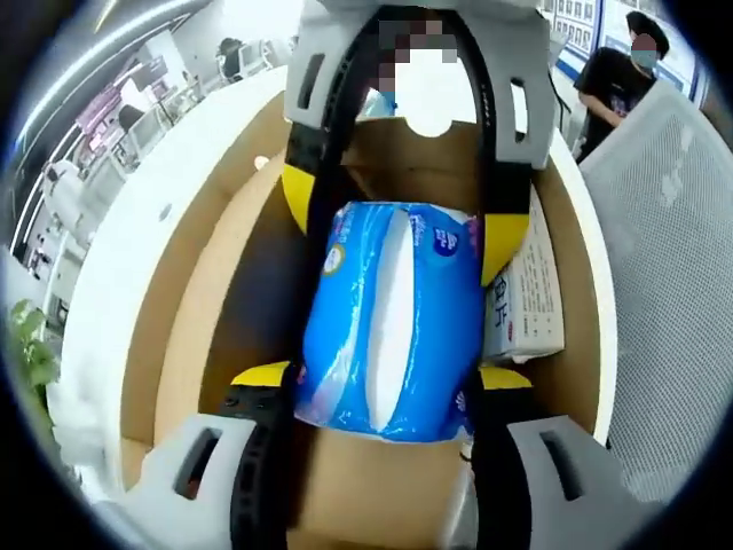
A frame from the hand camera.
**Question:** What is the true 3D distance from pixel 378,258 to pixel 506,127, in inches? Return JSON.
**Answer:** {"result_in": 3}

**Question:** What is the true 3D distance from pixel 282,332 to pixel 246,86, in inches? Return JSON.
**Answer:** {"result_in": 34}

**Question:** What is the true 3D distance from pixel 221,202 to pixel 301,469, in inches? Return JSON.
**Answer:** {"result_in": 10}

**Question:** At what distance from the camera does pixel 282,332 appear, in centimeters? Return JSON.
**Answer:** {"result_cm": 13}

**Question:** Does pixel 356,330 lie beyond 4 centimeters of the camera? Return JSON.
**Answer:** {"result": true}

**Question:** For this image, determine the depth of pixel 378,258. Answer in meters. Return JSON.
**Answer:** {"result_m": 0.12}

